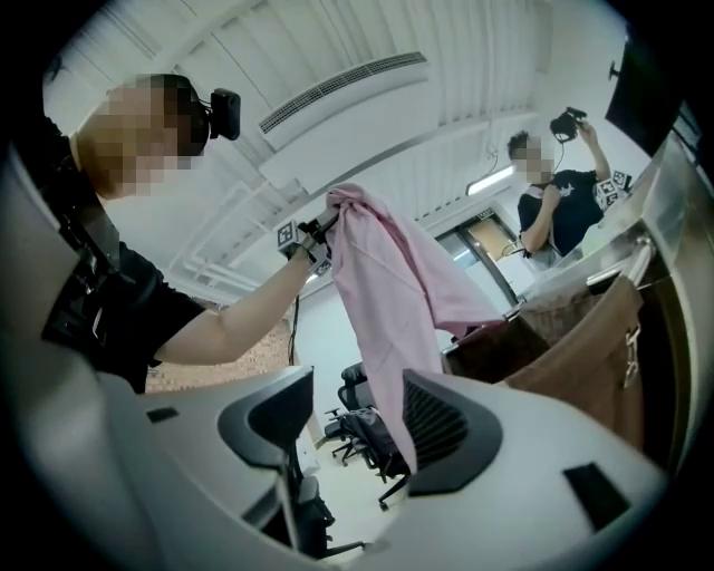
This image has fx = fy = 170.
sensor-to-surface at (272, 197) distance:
161 cm
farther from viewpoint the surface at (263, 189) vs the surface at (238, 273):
the surface at (238, 273)
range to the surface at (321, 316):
313 cm
